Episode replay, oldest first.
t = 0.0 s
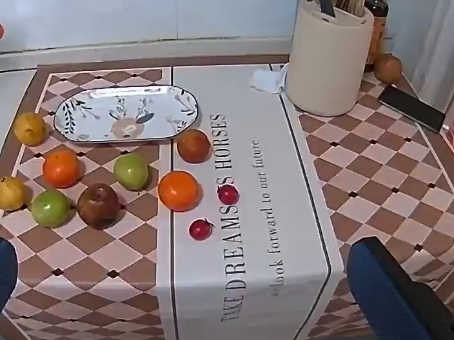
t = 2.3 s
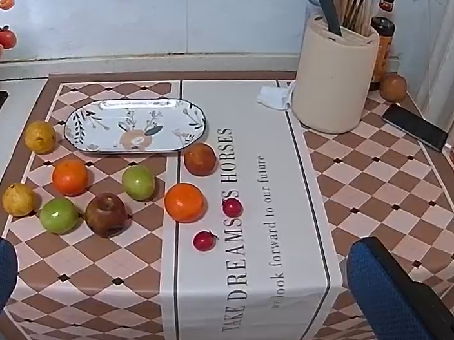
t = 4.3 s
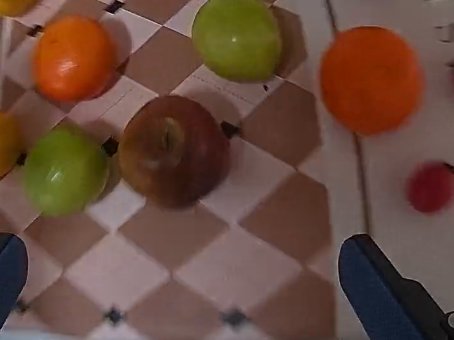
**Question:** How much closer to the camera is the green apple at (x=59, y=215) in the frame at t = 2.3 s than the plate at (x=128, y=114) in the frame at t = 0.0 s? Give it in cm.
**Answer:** 18.8

